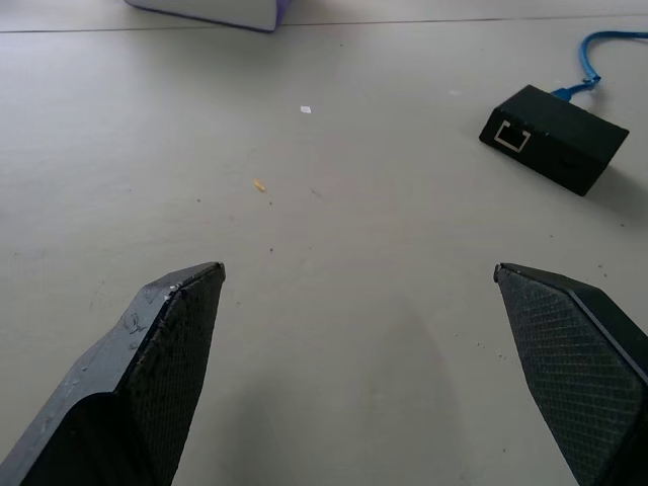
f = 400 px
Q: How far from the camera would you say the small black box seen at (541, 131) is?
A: 18.3 centimeters
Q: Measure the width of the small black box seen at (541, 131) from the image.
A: 5.3 centimeters
